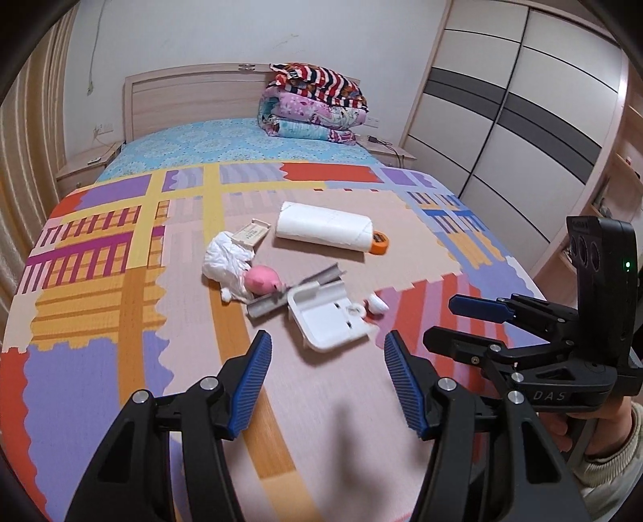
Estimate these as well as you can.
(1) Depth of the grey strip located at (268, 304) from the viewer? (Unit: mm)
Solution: Depth: 195 millimetres.
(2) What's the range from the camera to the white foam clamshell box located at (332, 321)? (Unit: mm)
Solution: Close to 204 millimetres.
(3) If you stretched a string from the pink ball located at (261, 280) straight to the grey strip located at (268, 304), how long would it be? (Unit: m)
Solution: That's roughly 0.020 metres.
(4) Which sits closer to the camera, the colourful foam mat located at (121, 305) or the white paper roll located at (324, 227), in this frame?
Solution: Should be the colourful foam mat.
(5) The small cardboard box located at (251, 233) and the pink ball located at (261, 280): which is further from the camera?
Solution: The small cardboard box is further away.
